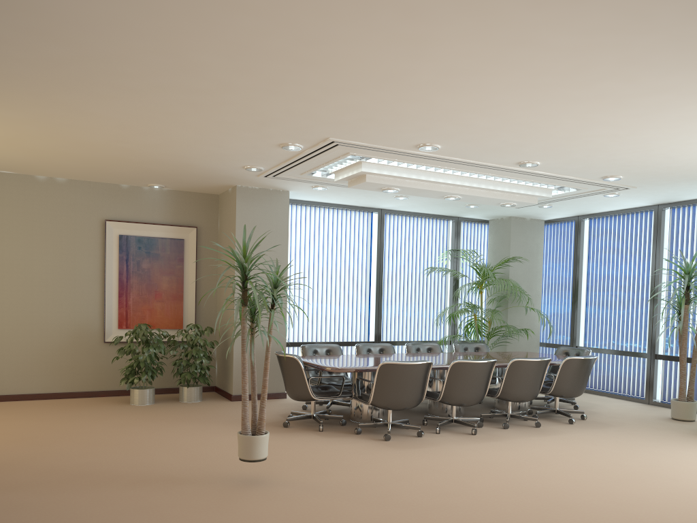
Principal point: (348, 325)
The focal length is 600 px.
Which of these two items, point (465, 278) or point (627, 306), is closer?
point (627, 306)

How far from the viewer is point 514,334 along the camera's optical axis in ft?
33.6

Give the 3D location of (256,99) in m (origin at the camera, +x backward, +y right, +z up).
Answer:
(-4.74, -0.72, 1.78)

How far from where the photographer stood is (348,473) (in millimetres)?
5131

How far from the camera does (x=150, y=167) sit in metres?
7.39

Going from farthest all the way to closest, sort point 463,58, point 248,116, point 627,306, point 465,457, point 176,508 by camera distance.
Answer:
point 627,306
point 465,457
point 248,116
point 176,508
point 463,58

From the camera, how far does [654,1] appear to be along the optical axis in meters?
3.06

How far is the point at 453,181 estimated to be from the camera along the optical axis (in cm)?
738

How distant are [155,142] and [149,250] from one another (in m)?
2.87

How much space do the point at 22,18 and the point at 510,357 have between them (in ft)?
21.8

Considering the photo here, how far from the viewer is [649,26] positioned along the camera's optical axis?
3.32 meters

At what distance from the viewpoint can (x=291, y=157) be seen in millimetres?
6661

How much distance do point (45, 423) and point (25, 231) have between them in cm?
285

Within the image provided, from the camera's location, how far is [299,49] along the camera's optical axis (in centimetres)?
376

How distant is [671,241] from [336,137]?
19.6ft

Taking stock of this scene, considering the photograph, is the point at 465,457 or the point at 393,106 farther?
the point at 465,457

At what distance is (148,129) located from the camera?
5.68 meters

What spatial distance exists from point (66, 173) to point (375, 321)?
5.17 m

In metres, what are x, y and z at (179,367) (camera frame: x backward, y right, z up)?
(-8.28, -2.33, -0.58)

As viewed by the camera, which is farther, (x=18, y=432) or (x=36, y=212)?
(x=36, y=212)

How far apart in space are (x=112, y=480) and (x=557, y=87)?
14.7ft

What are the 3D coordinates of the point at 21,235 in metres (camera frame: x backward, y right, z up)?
(-8.04, -4.38, 1.20)

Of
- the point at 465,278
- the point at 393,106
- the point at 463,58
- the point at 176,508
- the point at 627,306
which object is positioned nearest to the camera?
the point at 463,58
